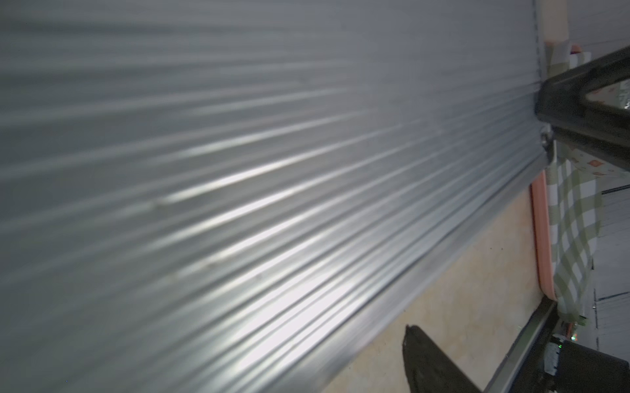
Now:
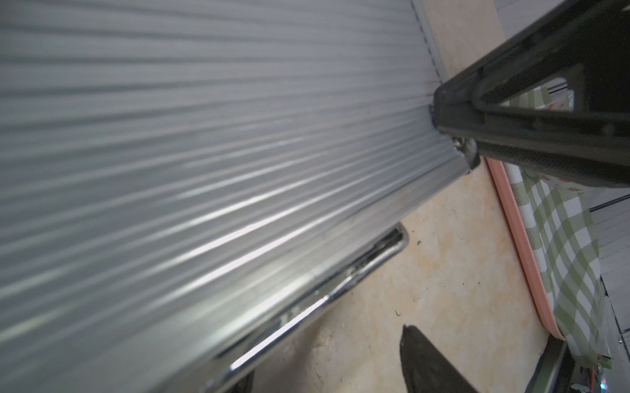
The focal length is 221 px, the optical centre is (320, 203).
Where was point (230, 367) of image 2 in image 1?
moved
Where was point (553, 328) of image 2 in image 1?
[549, 290]
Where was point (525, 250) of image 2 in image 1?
[542, 224]
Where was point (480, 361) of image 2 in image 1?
[493, 310]
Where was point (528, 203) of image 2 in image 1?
[555, 183]
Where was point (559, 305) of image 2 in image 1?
[558, 272]
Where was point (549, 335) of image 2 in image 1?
[544, 296]
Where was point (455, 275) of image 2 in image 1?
[487, 241]
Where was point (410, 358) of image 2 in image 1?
on the gripper
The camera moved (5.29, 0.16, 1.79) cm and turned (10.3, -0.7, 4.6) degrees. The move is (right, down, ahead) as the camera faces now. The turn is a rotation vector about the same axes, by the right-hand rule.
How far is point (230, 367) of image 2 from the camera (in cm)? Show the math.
In image 1: it moved, so can't triangulate
Estimated depth ≈ 4.9 cm
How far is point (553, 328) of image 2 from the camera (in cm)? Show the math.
In image 1: (549, 290)
Lens distortion: small, but non-square pixels can throw off triangulation
Estimated depth ≈ 23.6 cm
